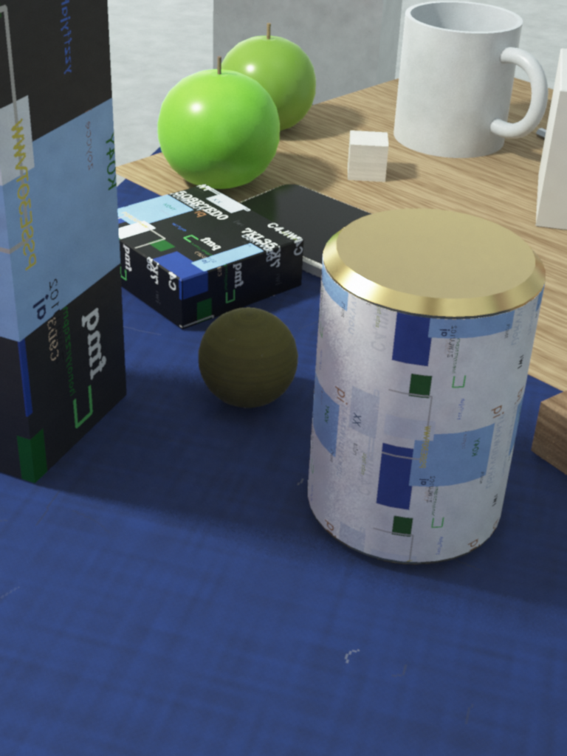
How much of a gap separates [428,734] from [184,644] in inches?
3.30

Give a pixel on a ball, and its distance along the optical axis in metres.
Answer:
(247, 357), 0.449 metres

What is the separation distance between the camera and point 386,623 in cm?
37.3

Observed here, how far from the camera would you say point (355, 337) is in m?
0.35

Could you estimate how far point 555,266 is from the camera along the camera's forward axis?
1.968ft

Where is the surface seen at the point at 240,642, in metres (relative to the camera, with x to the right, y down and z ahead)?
(-0.014, 0.087, 0.363)

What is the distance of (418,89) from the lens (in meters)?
0.71

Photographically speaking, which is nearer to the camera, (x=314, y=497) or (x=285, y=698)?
(x=285, y=698)

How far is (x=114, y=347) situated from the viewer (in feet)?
1.50

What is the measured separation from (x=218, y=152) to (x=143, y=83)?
7.928ft

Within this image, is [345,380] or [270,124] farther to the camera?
[270,124]

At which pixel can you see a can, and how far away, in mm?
(419,381), 350 mm

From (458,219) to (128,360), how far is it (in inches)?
7.25

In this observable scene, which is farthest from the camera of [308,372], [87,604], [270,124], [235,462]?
[270,124]

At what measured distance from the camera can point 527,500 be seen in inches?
16.96

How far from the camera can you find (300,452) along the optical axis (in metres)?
0.45

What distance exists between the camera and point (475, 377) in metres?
0.35

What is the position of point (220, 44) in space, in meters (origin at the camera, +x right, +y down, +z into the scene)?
(-0.154, -0.812, 2.678)

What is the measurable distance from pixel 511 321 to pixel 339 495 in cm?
9.1
